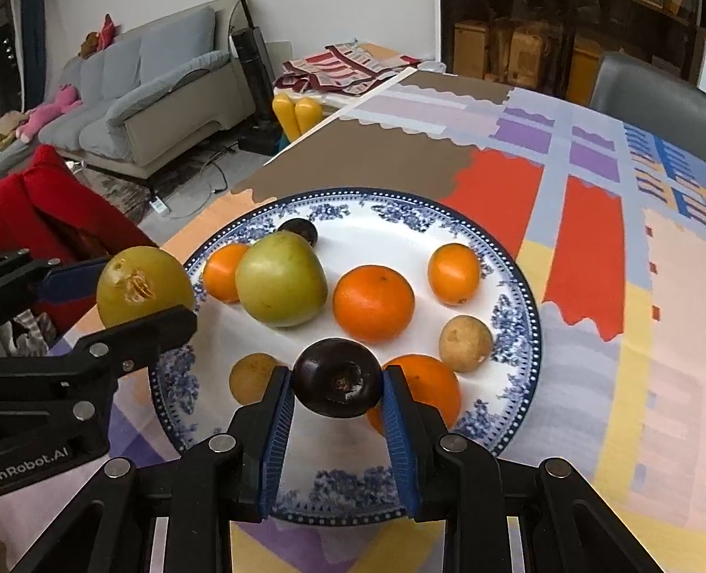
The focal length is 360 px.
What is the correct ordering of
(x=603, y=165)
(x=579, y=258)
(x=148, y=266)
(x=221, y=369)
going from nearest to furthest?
(x=148, y=266) → (x=221, y=369) → (x=579, y=258) → (x=603, y=165)

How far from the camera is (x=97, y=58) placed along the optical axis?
6.618 feet

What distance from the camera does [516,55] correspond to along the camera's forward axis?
0.931 metres

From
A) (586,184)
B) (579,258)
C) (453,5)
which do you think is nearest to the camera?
(579,258)

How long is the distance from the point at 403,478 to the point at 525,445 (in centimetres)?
10.1

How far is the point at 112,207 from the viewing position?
350 millimetres

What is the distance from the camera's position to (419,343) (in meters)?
0.183

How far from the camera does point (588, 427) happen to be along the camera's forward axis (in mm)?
144

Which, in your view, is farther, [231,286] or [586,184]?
[586,184]

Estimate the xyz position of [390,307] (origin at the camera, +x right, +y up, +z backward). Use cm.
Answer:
(1.8, -1.0, -16.7)

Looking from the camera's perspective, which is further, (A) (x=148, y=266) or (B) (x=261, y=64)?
(B) (x=261, y=64)

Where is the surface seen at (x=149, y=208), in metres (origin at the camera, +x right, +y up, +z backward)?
(-1.029, 0.394, -1.579)

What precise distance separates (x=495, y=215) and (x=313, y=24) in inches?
66.51

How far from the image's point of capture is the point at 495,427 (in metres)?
0.141

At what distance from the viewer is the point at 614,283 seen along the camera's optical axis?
0.201 m

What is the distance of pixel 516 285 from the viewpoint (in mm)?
191

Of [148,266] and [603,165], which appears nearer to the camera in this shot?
[148,266]

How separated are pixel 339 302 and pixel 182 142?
1.831 meters

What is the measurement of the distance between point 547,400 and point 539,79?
1.219m

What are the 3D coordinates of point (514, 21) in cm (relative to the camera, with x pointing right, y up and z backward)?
(54.8, 87.1, -85.1)

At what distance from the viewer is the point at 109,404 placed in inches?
3.54

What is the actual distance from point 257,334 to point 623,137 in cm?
51.1

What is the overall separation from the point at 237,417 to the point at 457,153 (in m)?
0.306
